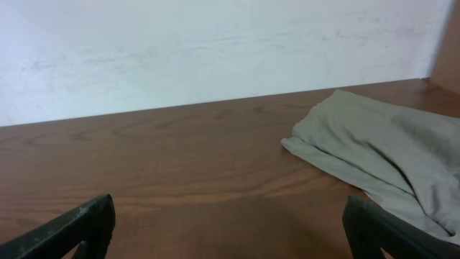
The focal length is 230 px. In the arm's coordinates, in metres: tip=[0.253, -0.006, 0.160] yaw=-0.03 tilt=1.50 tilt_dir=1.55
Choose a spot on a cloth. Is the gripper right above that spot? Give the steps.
Cloth: at (382, 144)
Where the gripper would land: below the picture
Error right in the picture ≈ 0.224 m
Error up in the picture ≈ 0.246 m
Picture right, in the arm's axes = (cos(yaw), sin(yaw)) = (cos(-0.03), sin(-0.03)) = (1.000, -0.030)
Picture up, in the arm's axes = (-sin(yaw), cos(yaw)) = (0.030, 1.000)
Move = error right × picture right + error up × picture up = 0.224 × (1.000, -0.030) + 0.246 × (0.030, 1.000) = (0.231, 0.239) m
New position = tip + move = (0.253, -0.006) + (0.231, 0.239) = (0.484, 0.233) m
Distance to move = √(0.231² + 0.239²) = 0.332 m
Lined up (within 0.02 m)? 0.332 ≥ 0.02, so no
